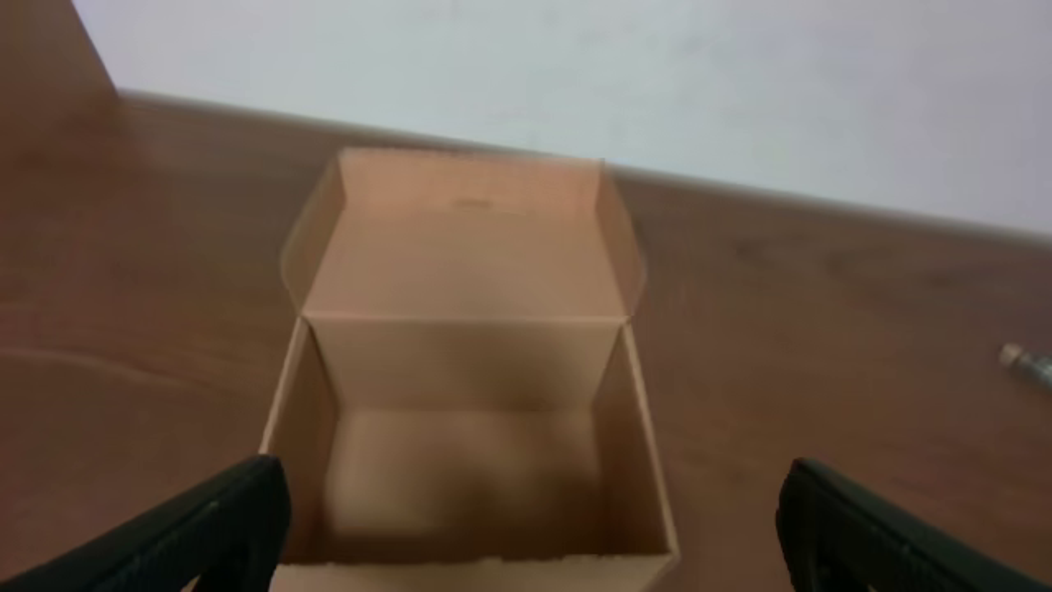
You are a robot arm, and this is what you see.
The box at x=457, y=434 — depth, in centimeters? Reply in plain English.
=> The camera is 37.1 centimeters from the box at x=457, y=434.
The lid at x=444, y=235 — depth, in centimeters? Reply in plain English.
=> The camera is 38.0 centimeters from the lid at x=444, y=235.
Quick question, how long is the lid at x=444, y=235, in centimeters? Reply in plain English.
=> 20.8 centimeters or so.
